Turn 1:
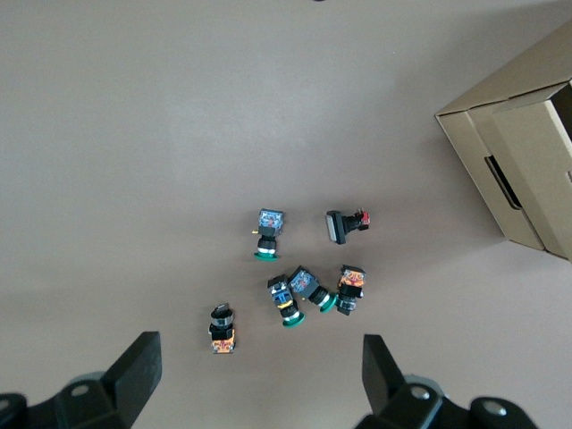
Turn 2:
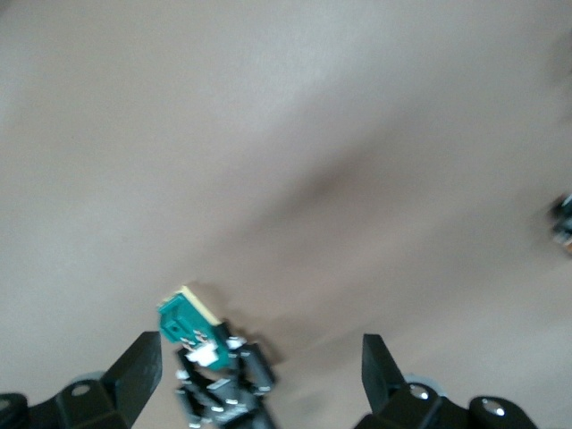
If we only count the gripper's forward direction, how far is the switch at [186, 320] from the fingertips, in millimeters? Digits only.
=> 259
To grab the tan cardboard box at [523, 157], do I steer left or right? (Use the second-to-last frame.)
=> right
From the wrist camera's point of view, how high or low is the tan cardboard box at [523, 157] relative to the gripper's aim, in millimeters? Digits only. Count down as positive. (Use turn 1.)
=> -100
